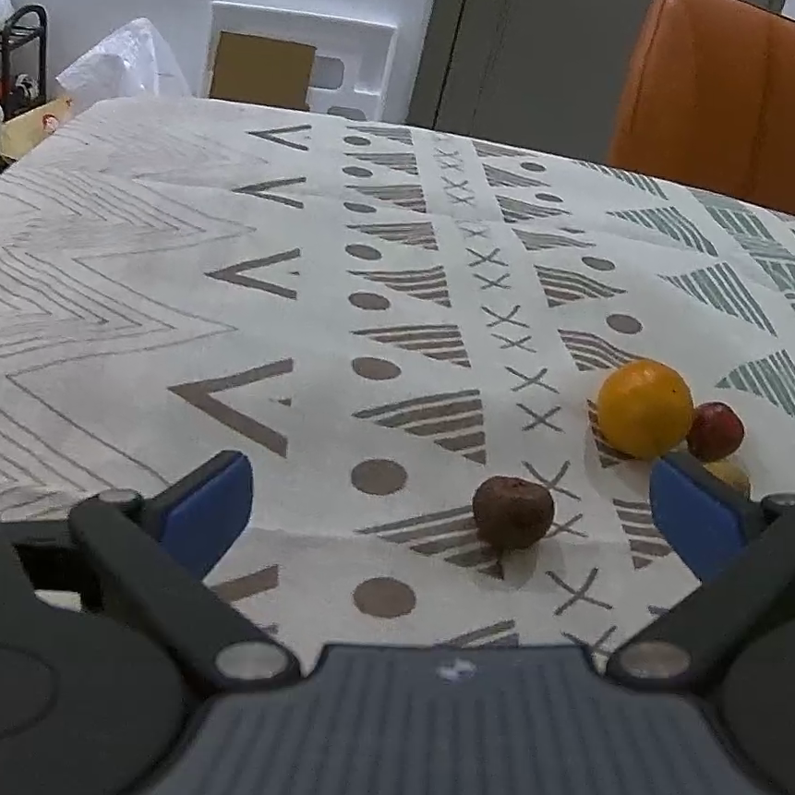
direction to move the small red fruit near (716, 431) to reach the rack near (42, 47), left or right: left
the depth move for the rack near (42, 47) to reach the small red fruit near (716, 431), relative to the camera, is closer
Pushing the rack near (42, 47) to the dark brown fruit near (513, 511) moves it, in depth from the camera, closer
